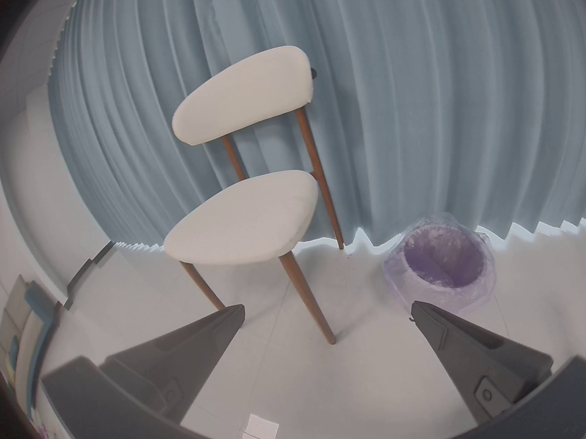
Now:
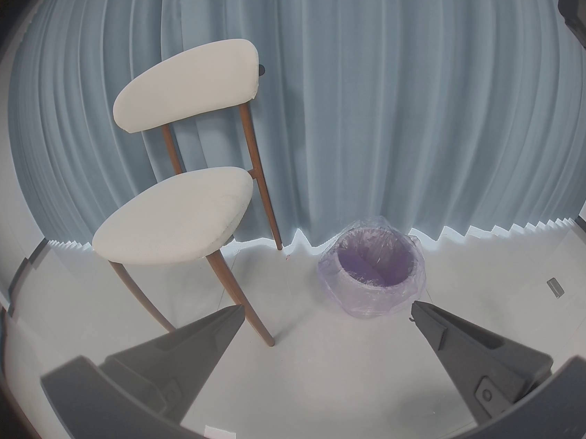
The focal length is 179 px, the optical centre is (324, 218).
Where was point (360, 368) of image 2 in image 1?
[419, 372]
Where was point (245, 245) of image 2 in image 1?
[307, 244]
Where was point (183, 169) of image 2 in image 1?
[247, 175]
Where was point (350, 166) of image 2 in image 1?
[412, 161]
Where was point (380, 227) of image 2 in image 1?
[446, 225]
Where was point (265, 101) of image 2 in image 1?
[319, 103]
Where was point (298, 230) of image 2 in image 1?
[359, 229]
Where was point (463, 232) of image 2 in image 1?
[532, 229]
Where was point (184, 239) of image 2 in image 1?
[257, 241]
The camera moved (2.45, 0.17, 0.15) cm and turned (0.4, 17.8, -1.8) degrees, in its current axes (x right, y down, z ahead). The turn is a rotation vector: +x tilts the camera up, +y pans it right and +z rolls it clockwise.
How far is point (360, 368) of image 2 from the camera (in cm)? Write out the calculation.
Match in image 1: (419, 372)
Lens distortion: too large to triangulate
Depth by eye ≈ 41.9 cm
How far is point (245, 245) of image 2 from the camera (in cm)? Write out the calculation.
Match in image 1: (307, 244)
Lens distortion: small
Without the rotation = (307, 244) rotated by (-0.4, -17.8, 1.8) degrees = (246, 246)
Parallax in x = 246 - 245 = 1 px, too small to triangulate
Depth by eye ≈ 82.7 cm
